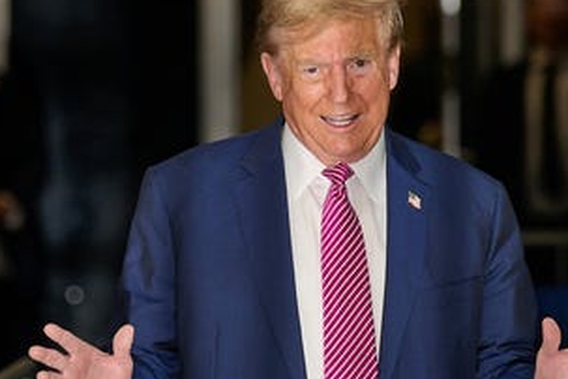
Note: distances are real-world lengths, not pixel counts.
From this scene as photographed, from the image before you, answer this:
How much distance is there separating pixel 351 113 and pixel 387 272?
338mm

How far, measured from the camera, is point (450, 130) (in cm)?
2234

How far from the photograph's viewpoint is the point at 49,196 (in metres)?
22.6

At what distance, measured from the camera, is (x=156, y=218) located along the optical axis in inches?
401

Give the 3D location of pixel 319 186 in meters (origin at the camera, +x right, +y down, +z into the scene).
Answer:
(0.08, -0.01, 10.21)

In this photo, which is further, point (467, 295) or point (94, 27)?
point (94, 27)

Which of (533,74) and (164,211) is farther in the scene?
(533,74)

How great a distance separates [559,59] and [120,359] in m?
11.9

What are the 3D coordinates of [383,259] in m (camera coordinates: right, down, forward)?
(0.21, 0.15, 10.11)

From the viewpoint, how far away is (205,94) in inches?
888

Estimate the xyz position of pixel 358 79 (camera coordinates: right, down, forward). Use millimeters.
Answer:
(155, -227, 10027)

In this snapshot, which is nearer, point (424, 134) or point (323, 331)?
point (323, 331)

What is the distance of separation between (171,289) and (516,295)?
0.73 meters

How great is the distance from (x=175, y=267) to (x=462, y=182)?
2.11 ft

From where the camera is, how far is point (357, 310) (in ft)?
32.6

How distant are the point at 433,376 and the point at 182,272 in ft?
1.89

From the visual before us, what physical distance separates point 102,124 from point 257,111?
0.73 metres

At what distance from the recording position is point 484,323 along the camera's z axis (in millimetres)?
10280

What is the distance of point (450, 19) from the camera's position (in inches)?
877

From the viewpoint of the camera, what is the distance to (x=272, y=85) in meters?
10.3

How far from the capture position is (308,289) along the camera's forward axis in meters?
10.0
